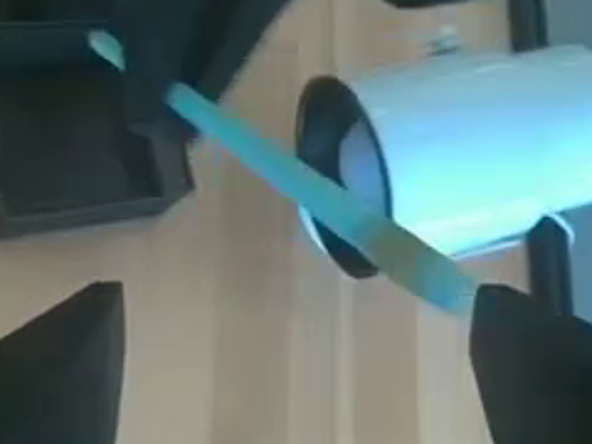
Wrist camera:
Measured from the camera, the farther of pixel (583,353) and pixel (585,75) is pixel (585,75).
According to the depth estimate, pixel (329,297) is five hundred six millimetres from the camera.
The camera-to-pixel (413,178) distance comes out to three hundred seventy-seven millimetres.
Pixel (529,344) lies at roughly ninety-one millimetres from the camera.
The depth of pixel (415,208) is three hundred eighty-one millimetres.
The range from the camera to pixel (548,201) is four hundred eighteen millimetres.
